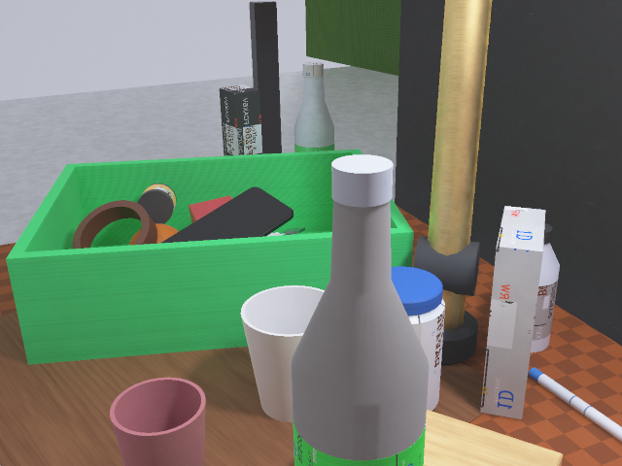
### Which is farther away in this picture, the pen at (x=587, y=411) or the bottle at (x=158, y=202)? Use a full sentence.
Seen from the camera, of the pen at (x=587, y=411) and the bottle at (x=158, y=202) the further one is the bottle.

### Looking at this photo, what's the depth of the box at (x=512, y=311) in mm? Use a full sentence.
The box at (x=512, y=311) lies at roughly 587 mm from the camera.

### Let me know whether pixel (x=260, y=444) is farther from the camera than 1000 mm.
No

